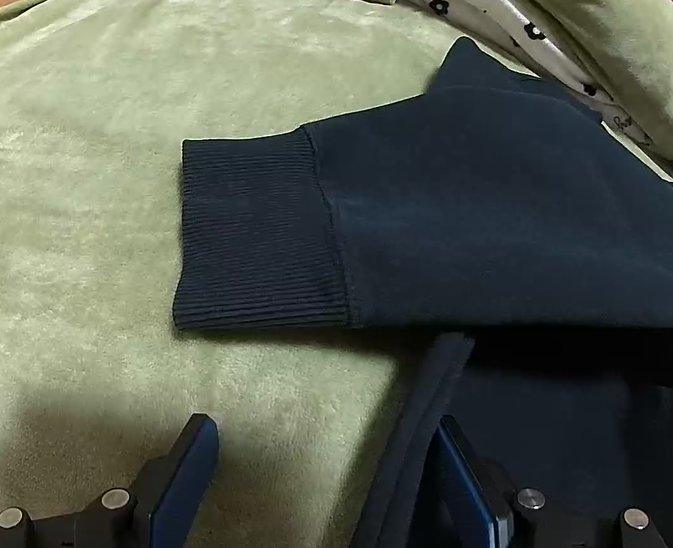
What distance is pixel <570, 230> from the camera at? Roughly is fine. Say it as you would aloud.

fourteen centimetres

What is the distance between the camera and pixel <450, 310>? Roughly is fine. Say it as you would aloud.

eleven centimetres

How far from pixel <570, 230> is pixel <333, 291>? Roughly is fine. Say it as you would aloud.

ten centimetres

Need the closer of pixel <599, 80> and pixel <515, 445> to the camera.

pixel <515, 445>

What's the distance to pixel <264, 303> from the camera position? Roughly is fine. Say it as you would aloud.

twelve centimetres

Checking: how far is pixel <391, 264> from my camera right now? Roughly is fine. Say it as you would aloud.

twelve centimetres

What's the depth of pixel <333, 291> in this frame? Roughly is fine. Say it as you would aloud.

twelve centimetres

